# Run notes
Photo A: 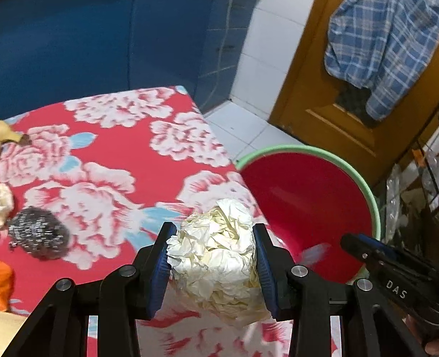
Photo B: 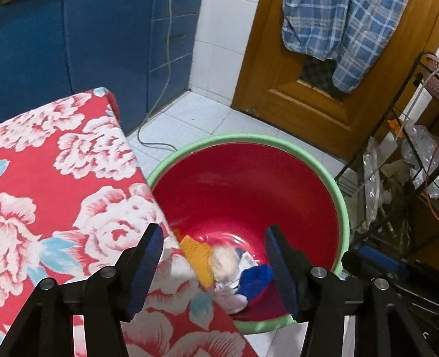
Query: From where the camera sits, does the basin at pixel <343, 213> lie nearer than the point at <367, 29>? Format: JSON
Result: {"value": true}
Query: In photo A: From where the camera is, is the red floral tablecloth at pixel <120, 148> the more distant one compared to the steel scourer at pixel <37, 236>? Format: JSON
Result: {"value": true}
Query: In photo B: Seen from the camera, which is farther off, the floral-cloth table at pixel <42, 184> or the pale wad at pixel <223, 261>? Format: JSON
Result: {"value": "pale wad"}
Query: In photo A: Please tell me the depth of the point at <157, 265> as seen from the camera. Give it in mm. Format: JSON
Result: {"value_mm": 82}
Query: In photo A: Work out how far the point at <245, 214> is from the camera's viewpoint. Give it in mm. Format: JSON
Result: {"value_mm": 108}
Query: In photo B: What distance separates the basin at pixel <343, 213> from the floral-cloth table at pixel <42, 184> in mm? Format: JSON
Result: {"value_mm": 342}
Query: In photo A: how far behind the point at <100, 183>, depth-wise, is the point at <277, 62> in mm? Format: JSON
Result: {"value_mm": 865}
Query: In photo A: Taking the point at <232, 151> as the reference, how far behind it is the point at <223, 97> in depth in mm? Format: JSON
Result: {"value_mm": 187}
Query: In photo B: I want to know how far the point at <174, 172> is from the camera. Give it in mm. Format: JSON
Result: {"value_mm": 278}
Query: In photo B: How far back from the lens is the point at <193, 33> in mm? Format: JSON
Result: {"value_mm": 992}
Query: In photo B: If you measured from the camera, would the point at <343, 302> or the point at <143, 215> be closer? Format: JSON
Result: {"value": "point at <343, 302>"}
